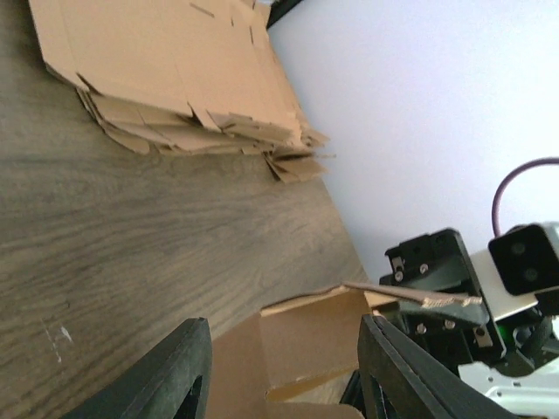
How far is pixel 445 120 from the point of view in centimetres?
69.8

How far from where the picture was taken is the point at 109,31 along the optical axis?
0.37 metres

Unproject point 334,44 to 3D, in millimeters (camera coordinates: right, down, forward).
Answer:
(116, -382, 775)

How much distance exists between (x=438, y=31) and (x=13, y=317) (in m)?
0.80

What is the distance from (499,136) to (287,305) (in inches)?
27.55

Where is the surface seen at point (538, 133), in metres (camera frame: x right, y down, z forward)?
(0.473, -0.147, 0.626)

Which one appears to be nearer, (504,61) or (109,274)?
(109,274)

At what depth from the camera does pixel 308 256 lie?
593 mm

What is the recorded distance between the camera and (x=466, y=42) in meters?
0.66

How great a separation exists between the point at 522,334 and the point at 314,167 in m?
0.43

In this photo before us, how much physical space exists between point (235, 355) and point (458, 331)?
0.648 feet

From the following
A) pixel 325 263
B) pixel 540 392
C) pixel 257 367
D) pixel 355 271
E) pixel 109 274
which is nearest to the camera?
pixel 257 367

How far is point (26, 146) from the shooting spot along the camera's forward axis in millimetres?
280

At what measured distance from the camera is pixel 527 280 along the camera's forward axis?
0.741ft

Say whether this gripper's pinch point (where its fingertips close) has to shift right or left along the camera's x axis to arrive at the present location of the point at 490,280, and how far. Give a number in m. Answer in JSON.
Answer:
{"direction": "right", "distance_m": 0.154}

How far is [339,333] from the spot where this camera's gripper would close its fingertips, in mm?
32

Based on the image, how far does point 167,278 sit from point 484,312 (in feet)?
0.91

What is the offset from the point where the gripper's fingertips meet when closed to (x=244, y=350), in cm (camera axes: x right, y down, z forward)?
(-1.6, 1.8, 3.6)

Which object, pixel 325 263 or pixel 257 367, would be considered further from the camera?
pixel 325 263

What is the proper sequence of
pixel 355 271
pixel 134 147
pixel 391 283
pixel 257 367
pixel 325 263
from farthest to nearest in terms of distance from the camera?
pixel 355 271
pixel 325 263
pixel 134 147
pixel 391 283
pixel 257 367

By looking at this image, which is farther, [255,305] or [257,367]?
[255,305]

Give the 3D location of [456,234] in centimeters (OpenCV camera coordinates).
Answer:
(13.7, 1.7, 27.0)

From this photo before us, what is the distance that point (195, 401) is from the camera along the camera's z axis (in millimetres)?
84

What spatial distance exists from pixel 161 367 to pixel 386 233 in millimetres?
771

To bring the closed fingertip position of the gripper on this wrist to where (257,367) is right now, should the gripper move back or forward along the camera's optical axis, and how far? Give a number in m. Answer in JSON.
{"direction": "forward", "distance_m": 0.027}

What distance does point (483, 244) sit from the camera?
2.312 feet

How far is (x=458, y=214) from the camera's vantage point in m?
0.72
